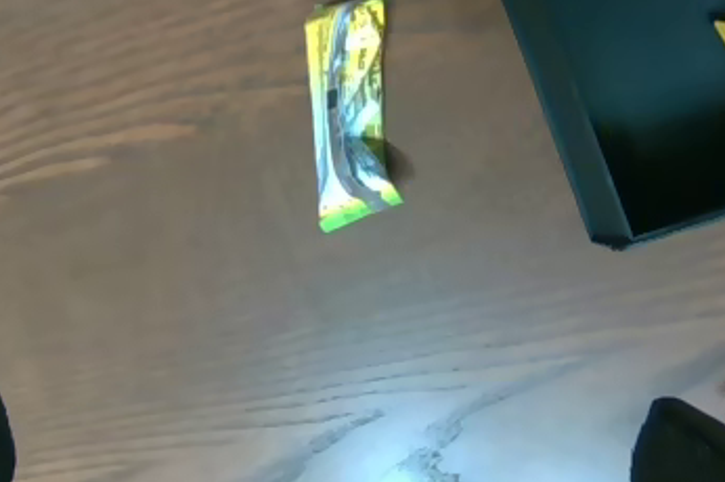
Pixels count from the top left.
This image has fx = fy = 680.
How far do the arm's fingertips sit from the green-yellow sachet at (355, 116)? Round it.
around 27 centimeters
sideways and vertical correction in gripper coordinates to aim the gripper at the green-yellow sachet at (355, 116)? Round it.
right by 2 centimeters, then down by 5 centimeters
